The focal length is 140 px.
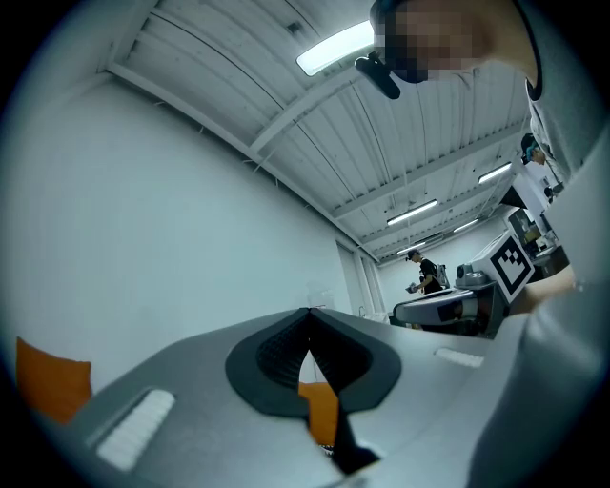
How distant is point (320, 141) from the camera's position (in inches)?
58.85

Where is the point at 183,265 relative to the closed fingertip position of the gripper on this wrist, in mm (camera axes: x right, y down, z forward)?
(-706, 75, 565)

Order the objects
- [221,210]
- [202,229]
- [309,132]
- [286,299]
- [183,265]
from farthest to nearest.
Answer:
[309,132] > [286,299] > [221,210] > [202,229] > [183,265]

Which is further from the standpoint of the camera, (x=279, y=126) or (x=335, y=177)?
(x=335, y=177)

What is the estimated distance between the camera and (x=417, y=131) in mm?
1329

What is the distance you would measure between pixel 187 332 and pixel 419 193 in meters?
3.801

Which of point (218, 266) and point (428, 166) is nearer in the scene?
point (218, 266)

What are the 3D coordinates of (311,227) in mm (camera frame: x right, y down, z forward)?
(84, -238, 2167)

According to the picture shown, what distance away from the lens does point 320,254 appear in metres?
2.071

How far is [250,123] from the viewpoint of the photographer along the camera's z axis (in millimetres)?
1187

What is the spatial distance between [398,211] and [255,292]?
3.341m

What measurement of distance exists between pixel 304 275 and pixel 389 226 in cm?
312.0

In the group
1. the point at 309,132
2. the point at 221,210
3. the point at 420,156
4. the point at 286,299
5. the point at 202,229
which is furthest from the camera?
the point at 420,156

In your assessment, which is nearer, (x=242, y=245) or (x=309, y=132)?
(x=242, y=245)

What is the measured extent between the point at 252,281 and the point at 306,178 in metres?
1.593

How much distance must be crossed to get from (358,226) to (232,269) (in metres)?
3.046

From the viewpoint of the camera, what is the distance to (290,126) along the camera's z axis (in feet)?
4.262

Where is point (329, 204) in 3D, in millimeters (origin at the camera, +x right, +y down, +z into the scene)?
(425, -694, 2518)

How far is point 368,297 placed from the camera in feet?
11.306

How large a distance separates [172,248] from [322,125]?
176.8 cm

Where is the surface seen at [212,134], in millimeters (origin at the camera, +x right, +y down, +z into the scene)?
(-982, -1138, 1142)

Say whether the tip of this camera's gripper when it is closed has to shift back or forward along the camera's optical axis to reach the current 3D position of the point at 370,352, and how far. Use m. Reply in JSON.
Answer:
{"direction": "back", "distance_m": 0.054}

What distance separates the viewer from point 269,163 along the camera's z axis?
4.839 ft

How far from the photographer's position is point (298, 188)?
1851mm

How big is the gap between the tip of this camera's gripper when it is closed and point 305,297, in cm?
142.7

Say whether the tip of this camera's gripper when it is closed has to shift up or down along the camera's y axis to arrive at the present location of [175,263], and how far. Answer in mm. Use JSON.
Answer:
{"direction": "down", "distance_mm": 62}

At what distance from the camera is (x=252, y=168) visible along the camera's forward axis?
1514mm
